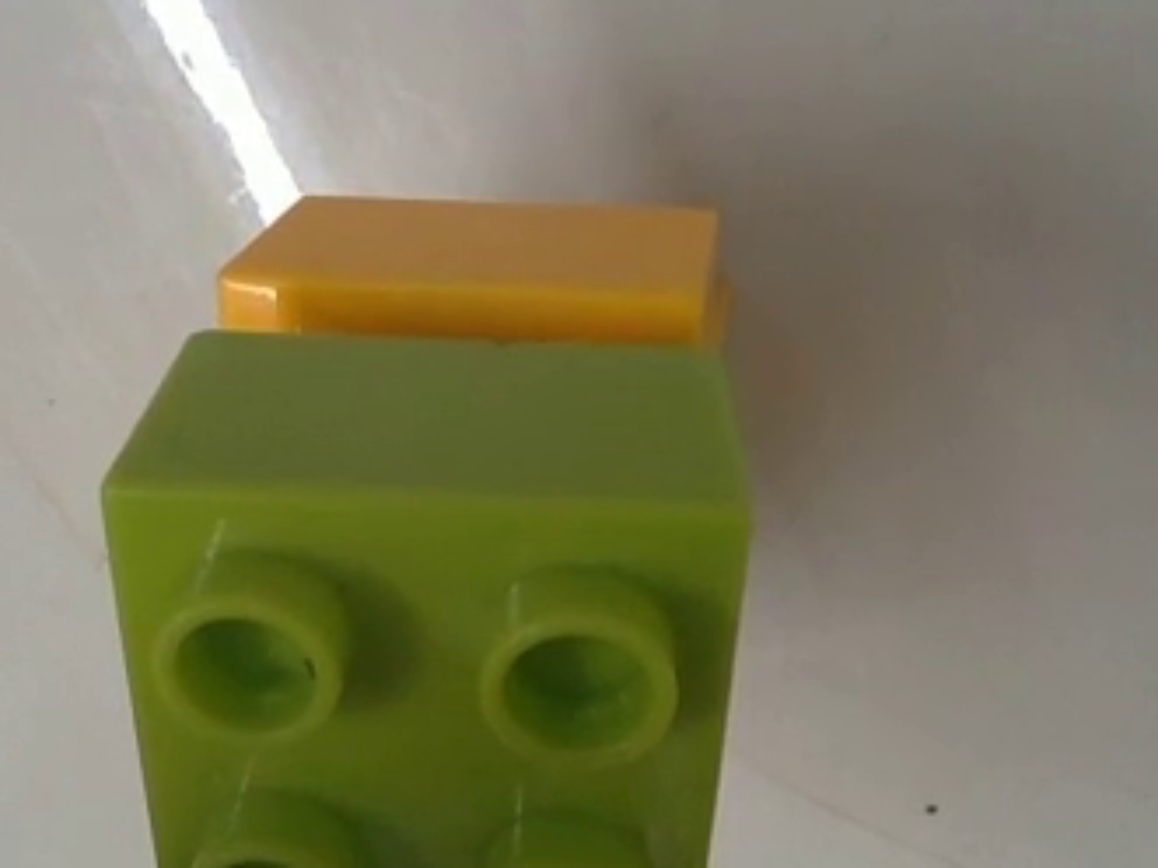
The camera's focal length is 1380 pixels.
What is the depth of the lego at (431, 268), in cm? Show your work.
True size ≈ 3.2 cm
Edge pixels: (233, 262), (719, 278)
Size in the image = √((719 − 233)² + (278 − 262)²) = 486 px
Distance = focal length × true size ÷ size in the image = 1380 × 3.2 ÷ 486 = 9.1 cm
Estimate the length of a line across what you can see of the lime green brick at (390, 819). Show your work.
True size ≈ 3.1 cm
Edge pixels: (150, 810), (710, 831)
Size in the image = √((710 − 150)² + (831 − 810)²) = 560 px
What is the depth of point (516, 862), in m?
0.073
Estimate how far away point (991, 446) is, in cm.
14.2
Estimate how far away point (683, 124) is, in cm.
13.8
